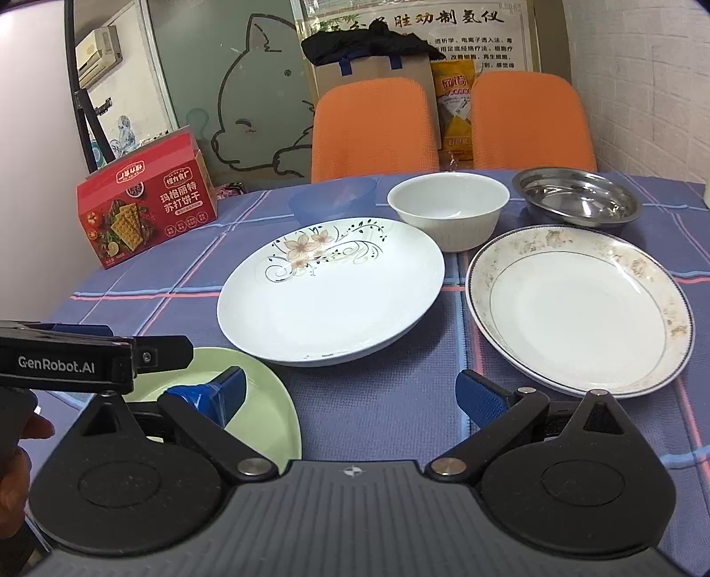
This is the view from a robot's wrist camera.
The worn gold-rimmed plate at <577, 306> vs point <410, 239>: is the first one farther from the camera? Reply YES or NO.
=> NO
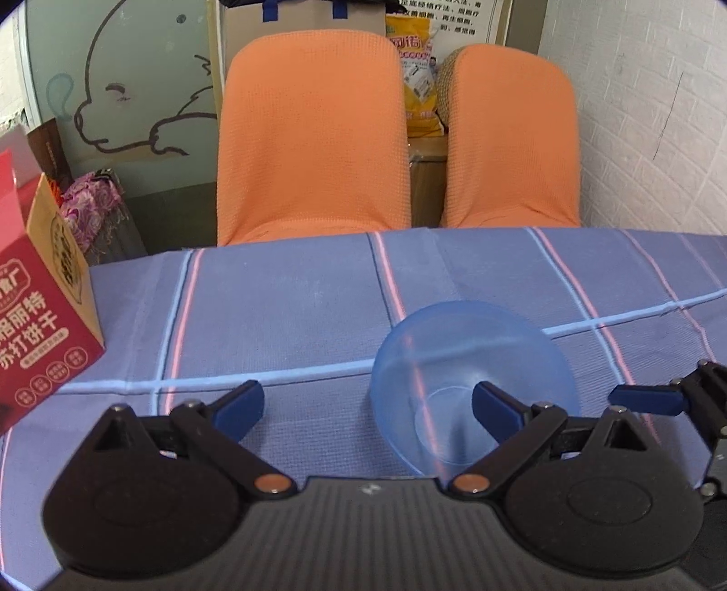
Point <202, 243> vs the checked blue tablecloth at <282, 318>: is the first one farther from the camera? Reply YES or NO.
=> YES
